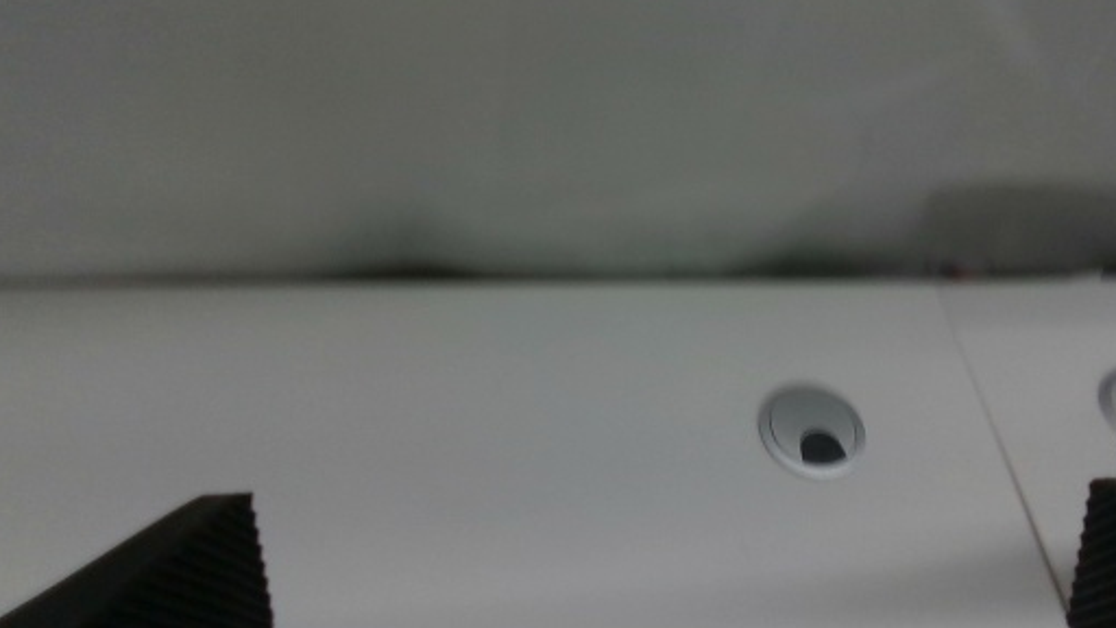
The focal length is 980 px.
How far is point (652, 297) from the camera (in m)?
0.56
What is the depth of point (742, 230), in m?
0.61
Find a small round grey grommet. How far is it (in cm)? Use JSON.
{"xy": [809, 424], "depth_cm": 51.8}
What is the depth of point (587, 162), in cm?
53.8
